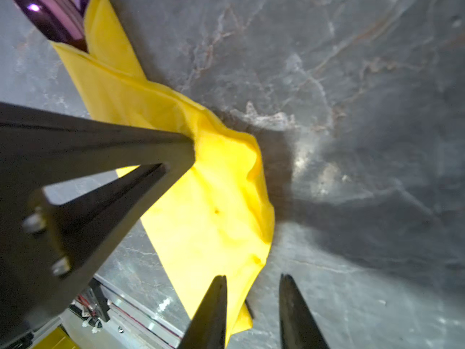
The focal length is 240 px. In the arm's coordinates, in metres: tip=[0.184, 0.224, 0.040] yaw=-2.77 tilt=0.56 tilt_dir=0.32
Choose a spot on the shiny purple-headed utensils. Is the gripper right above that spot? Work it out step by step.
Shiny purple-headed utensils: at (44, 4)
Spot straight below the gripper: (280, 239)
Gap right in the picture: about -0.115 m
Gap up in the picture: about 0.094 m
Picture right, in the arm's axes = (cos(yaw), sin(yaw)) = (cos(-2.77), sin(-2.77)) = (-0.932, -0.363)
Picture up, in the arm's axes = (-sin(yaw), cos(yaw)) = (0.363, -0.932)
Move = gap right * picture right + gap up * picture up = -0.115 * (-0.932, -0.363) + 0.094 * (0.363, -0.932) = (0.141, -0.046) m
Goal = tip + move = (0.184, 0.224) + (0.141, -0.046) = (0.325, 0.178) m
Distance to move = sqrt(0.141^2 + (-0.046)^2) = 0.148 m
Lined up (within 0.02 m)? 0.148 >= 0.02, so no
